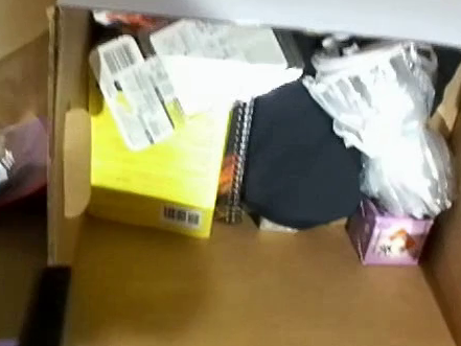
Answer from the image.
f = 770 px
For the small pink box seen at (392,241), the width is six centimetres.
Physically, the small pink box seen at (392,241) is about nine centimetres in length.
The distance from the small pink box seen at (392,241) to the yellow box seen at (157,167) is twenty-six centimetres.
